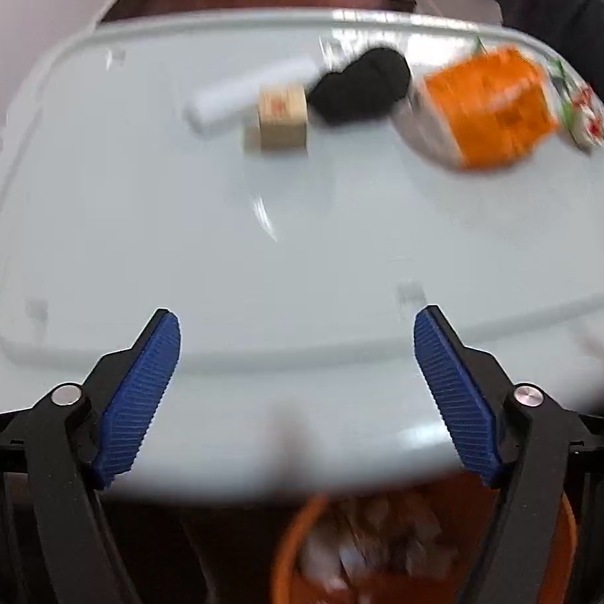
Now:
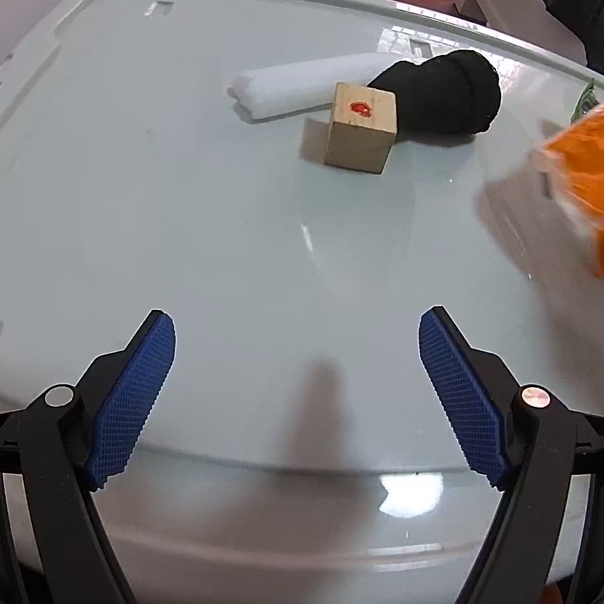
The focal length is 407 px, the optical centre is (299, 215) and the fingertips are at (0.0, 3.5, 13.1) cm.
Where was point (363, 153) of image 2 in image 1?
[289, 140]
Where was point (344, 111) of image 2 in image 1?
[266, 110]
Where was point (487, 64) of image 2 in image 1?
[392, 50]
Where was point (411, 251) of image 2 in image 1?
[339, 204]
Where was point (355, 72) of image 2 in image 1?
[278, 79]
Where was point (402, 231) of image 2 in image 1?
[330, 191]
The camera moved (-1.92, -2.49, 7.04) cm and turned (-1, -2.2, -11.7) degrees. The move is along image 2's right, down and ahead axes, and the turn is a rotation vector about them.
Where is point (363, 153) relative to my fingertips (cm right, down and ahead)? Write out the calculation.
In image 1: (289, 140)
Lens distortion: small
With the camera's turn undone = (289, 140) rotated by (1, 2.2, 11.7) degrees = (321, 134)
Parallax in x = 321 − 363 = -42 px
Pixels from centre = 321 − 299 = 22 px
Depth = (focal length × move right − pixels from centre × move ahead) / parallax = (407 × (-1.92) − 22 × 7.04) / (-42) = (-781.44 − 154.88) / (-42) = -936.32 / (-42) = 22.3 cm
Right of the camera = (x − centre x) × depth / focal length = (363 − 299) × 22.3 / 407 = 3.5 cm
Down from the camera = (y − centre y) × depth / focal length = (153 − 215) × 22.3 / 407 = -3.4 cm
Offset = (right, down, depth) − fingertips = (3.5, -3.4, 22.3) − (0.0, 3.5, 13.1) = (3.5, -6.9, 9.2) cm
Between the fingers? no
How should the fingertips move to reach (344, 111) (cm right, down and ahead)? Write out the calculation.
In image 1: (266, 110)
Lens distortion: small
With the camera's turn undone = (266, 110) rotated by (1, 2.2, 11.7) degrees = (304, 100)
Parallax in x = 304 − 344 = -40 px
Pixels from centre = 304 − 299 = 5 px
Depth = (focal length × move right − pixels from centre × move ahead) / parallax = (407 × (-1.92) − 5 × 7.04) / (-40) = (-781.44 − 35.2) / (-40) = -816.64 / (-40) = 20.4 cm
Right of the camera ≈ 2.3 cm
Down from the camera ≈ -5.4 cm
Offset = (right, down, depth) − fingertips = (2.3, -5.4, 20.4) − (0.0, 3.5, 13.1) = (2.3, -8.9, 7.3) cm
Between the fingers? no
